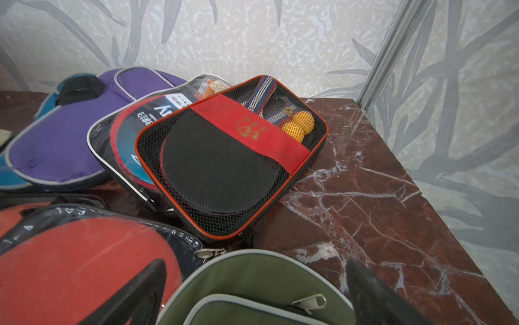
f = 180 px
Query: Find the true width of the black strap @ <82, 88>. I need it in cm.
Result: 3.8 cm wide.
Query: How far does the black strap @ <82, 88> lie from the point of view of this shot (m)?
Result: 0.278 m from the camera.
